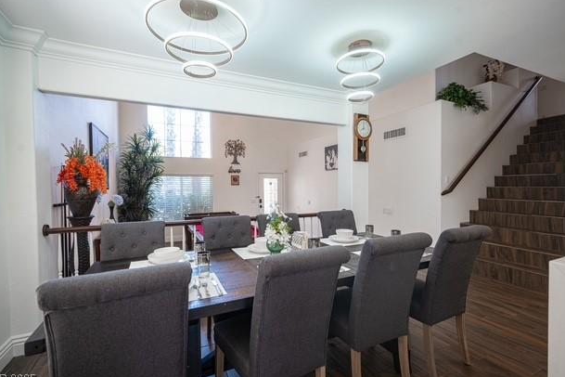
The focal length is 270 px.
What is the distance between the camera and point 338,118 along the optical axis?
12.4 ft

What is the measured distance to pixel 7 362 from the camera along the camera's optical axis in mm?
1989

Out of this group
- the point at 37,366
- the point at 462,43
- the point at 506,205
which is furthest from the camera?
the point at 506,205

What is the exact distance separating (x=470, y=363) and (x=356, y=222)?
6.80 feet

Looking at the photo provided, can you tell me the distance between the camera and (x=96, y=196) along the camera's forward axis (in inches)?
96.0

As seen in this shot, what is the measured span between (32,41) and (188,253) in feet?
6.89

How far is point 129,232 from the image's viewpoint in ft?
7.06

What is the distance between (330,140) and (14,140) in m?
5.45

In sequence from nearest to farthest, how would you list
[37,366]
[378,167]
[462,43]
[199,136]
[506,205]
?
1. [37,366]
2. [462,43]
3. [506,205]
4. [378,167]
5. [199,136]

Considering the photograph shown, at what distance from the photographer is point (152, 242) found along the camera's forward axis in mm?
2222

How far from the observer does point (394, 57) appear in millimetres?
2723

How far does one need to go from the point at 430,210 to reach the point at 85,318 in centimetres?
467

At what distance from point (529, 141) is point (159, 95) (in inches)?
251

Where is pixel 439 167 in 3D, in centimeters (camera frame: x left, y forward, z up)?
(-247, 430, 33)

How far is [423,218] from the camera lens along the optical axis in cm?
454

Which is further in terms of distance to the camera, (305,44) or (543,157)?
(543,157)

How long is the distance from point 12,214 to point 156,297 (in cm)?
199

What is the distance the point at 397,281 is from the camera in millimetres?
1582

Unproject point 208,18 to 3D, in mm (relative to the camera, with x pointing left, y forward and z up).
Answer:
(544, 1988, 1243)

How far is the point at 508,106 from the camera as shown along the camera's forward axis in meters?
5.03

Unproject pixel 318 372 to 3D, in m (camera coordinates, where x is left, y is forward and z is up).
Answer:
(-0.19, 1.42, -0.97)

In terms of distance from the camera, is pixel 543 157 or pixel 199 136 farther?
pixel 199 136

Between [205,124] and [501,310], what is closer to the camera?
[501,310]
